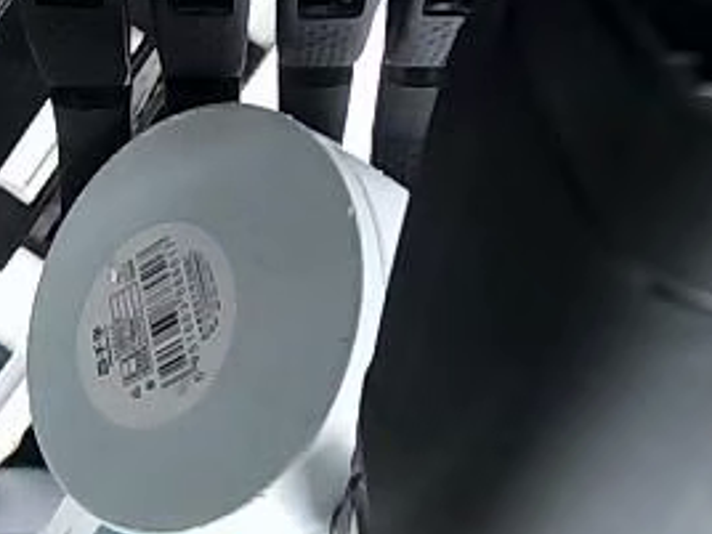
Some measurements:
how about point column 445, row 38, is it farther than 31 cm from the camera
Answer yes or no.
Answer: No
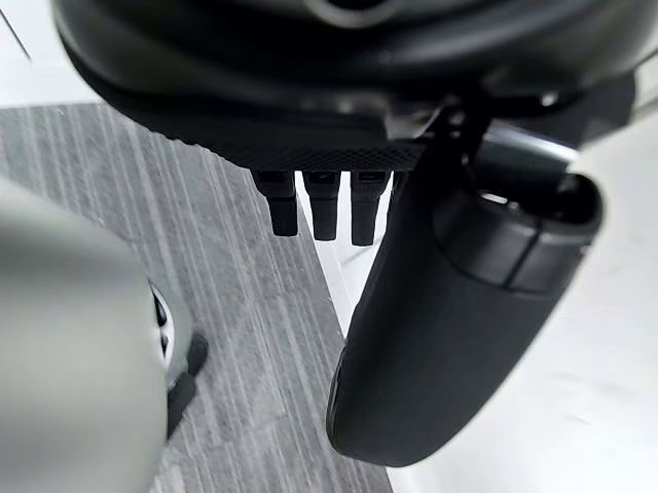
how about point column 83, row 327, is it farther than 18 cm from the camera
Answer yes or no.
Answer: No
